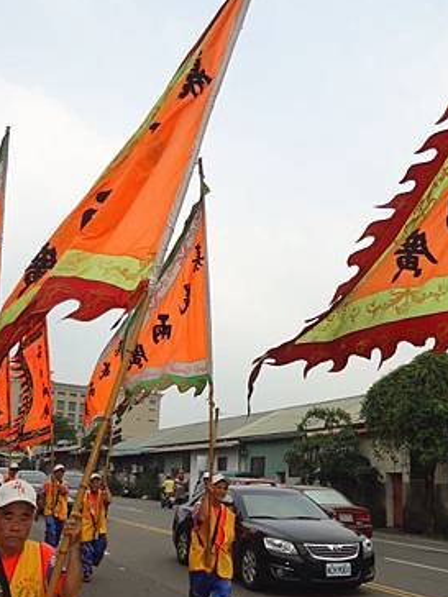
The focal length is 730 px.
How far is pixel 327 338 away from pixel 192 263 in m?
3.46

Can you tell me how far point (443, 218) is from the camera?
438 centimetres

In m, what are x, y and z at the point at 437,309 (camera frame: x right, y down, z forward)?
(1.23, 0.06, 4.17)

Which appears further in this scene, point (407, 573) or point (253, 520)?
point (407, 573)

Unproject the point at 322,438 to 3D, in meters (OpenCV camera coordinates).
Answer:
(4.04, 5.77, 29.61)

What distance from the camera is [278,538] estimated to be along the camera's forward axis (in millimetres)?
10235

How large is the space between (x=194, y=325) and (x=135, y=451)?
45868mm

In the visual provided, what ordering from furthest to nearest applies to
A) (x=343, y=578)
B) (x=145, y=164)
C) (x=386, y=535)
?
1. (x=386, y=535)
2. (x=343, y=578)
3. (x=145, y=164)

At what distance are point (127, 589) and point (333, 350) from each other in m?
7.72

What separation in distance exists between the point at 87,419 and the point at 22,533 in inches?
249

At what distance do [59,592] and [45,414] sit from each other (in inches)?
351

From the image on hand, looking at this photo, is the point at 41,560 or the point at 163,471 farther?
the point at 163,471

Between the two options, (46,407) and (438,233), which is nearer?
(438,233)

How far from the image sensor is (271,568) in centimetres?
1015

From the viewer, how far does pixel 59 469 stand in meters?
12.5

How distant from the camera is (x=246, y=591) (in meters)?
10.5

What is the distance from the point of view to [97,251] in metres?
4.79

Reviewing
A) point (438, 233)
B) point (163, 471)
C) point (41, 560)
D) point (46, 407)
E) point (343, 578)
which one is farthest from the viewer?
point (163, 471)

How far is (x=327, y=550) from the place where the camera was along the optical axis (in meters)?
10.1

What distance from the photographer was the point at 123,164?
17.1 feet

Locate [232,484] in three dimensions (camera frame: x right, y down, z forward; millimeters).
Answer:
(158, 3581, 13839)

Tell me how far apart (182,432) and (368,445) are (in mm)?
26093

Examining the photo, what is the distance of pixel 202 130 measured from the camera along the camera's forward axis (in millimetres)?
5177
